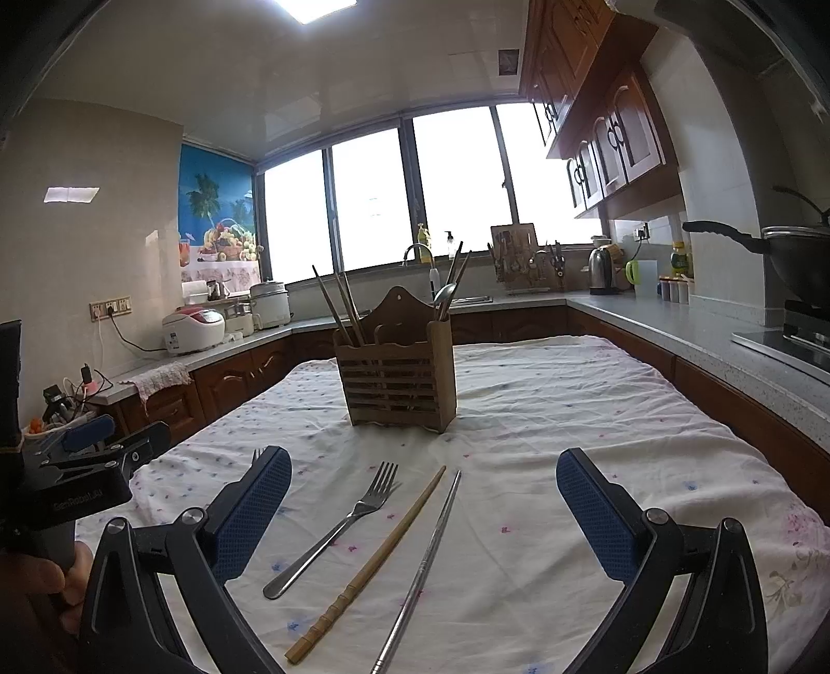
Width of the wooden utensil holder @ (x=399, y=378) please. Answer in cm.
15.7 cm
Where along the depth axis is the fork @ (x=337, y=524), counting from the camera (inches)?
9.2 in
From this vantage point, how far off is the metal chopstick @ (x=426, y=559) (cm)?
19.2 cm
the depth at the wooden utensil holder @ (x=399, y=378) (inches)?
15.6 in
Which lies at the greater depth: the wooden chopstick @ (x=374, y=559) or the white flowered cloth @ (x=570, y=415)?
the white flowered cloth
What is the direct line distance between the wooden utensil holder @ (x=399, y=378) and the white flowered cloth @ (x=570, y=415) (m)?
0.224 m
